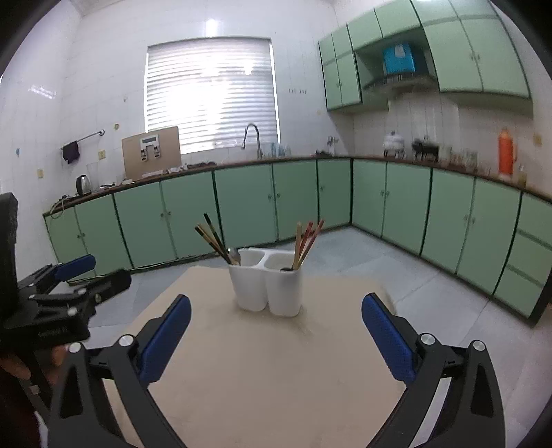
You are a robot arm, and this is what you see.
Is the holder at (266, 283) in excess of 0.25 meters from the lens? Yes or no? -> Yes.
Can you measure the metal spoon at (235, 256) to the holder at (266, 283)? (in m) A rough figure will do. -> 0.1
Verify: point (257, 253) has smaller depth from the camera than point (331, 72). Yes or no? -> Yes.
